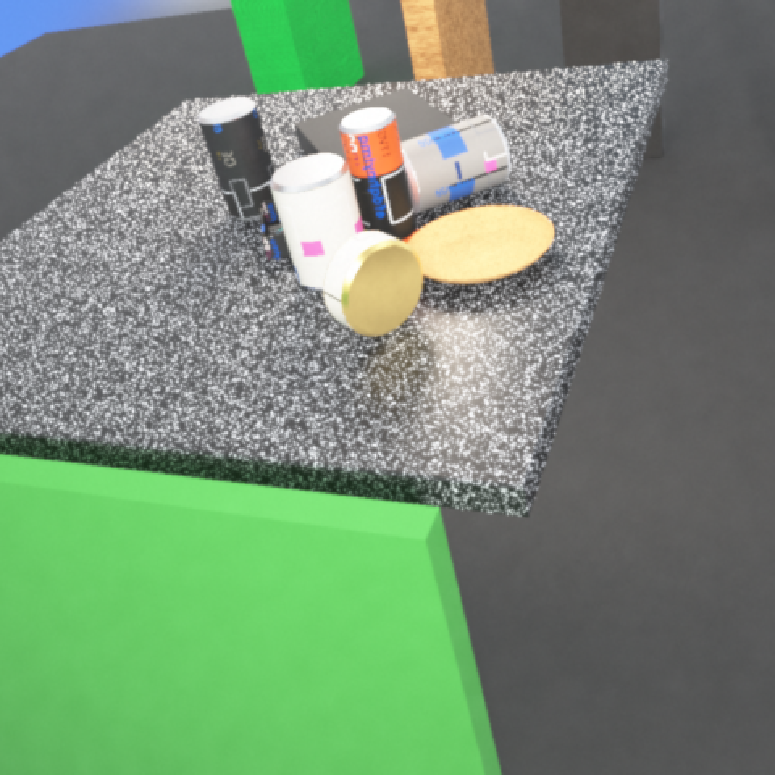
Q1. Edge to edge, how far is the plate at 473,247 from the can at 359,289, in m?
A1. 0.02 metres.

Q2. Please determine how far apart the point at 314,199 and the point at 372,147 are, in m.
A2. 0.08 metres.

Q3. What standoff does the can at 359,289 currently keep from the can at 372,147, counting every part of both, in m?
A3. 0.08 metres.

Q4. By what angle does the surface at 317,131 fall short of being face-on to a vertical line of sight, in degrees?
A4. 1°.

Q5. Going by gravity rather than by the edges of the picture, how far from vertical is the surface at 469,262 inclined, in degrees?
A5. 90°.

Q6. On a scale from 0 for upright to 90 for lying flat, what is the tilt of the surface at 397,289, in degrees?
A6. 0°.

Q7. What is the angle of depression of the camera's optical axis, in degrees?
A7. 36°.

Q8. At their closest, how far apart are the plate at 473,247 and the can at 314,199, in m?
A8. 0.04 metres.

